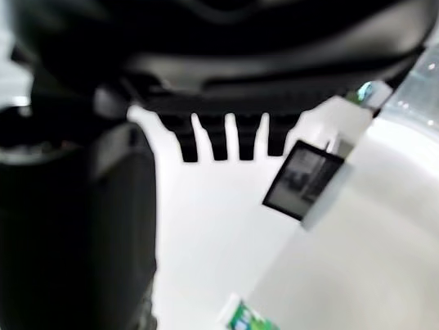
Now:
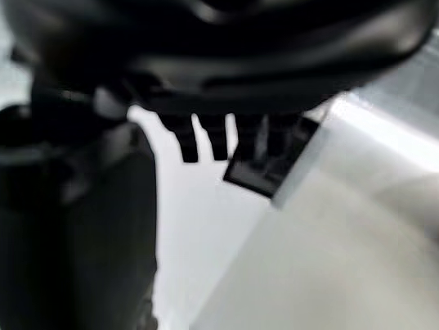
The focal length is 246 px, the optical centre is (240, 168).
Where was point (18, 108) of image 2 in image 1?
on the gripper
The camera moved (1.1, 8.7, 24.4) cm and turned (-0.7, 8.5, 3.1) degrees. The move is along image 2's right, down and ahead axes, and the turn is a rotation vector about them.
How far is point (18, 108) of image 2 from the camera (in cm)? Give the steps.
In image 1: it moves with the camera, so can't triangulate
Depth by eye ≈ 5.5 cm
